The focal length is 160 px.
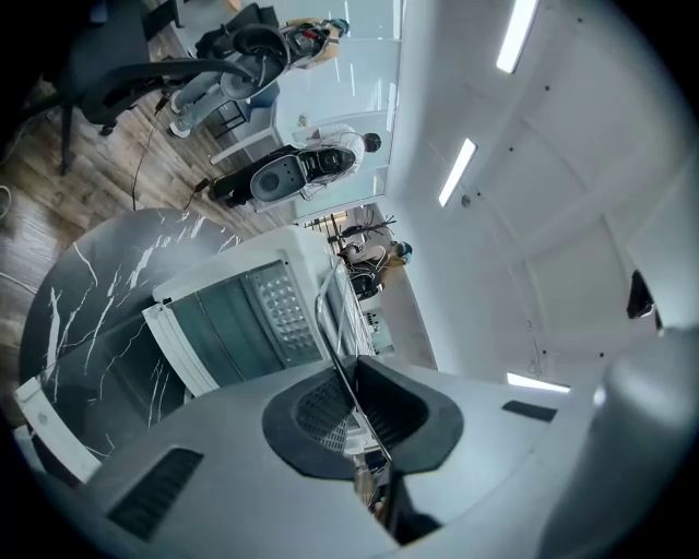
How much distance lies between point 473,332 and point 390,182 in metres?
3.898

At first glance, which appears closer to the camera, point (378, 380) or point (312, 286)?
point (378, 380)

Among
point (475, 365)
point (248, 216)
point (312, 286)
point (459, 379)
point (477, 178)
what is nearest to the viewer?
point (459, 379)

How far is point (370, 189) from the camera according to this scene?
360.5 cm

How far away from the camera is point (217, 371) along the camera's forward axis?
0.716 feet

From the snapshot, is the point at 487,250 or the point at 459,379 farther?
the point at 487,250

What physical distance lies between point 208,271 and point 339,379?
0.582ft

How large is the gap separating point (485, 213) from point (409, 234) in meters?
1.728

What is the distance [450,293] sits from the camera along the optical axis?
3328mm

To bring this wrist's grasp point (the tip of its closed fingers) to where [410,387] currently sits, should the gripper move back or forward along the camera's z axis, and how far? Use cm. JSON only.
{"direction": "back", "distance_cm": 4.5}

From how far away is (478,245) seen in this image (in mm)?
2729

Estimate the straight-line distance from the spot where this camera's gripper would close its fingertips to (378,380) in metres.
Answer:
0.031

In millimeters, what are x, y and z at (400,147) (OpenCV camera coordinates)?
(916, -2531, 2657)

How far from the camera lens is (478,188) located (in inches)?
93.51

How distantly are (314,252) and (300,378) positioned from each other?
0.125 meters

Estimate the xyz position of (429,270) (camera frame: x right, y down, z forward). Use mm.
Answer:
(1710, -167, 3485)

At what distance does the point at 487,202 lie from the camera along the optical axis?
7.616 ft

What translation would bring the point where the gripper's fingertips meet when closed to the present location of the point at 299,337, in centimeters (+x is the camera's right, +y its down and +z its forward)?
(-16.3, 12.3, 34.2)

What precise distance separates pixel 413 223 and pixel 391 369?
4262mm

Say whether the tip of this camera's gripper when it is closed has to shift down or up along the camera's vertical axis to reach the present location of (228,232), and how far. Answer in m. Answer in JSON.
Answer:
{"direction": "up", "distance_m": 0.187}

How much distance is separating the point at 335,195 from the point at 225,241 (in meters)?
3.630

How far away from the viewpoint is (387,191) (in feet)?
12.323

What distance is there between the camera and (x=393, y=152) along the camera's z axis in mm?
2727

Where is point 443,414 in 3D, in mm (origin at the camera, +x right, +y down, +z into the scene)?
(33, 50, 46)

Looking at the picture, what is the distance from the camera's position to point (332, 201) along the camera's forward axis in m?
3.689

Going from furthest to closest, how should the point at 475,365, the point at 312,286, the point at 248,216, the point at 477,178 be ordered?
1. the point at 475,365
2. the point at 477,178
3. the point at 248,216
4. the point at 312,286

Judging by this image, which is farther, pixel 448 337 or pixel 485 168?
pixel 448 337
